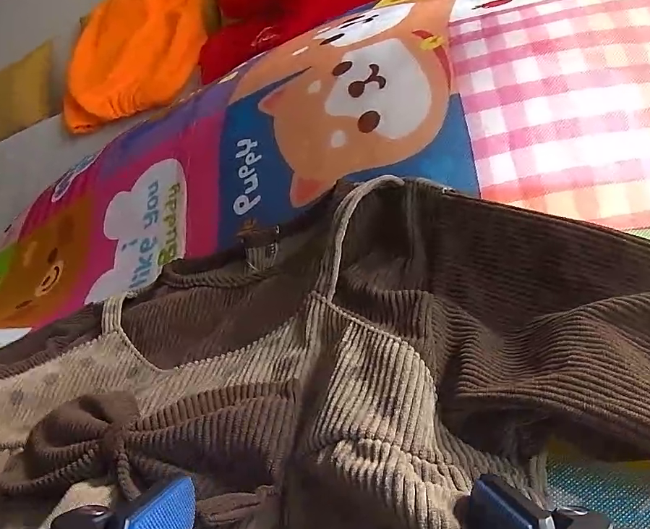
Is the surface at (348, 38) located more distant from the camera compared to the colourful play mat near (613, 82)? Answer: yes
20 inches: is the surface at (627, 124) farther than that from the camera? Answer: no
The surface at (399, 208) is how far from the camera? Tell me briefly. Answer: Relative to the camera, the surface at (399, 208) sits at a depth of 12 inches.
